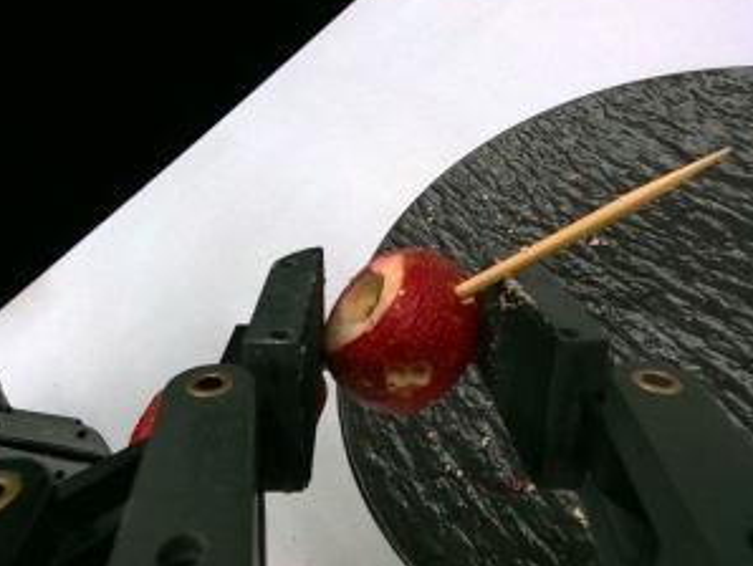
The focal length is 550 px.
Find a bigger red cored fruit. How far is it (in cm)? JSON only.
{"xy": [400, 324], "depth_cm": 9.0}
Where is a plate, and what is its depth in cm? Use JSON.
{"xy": [736, 284], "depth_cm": 16.5}
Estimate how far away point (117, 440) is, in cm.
27.9
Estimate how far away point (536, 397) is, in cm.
7.7
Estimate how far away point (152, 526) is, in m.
0.048
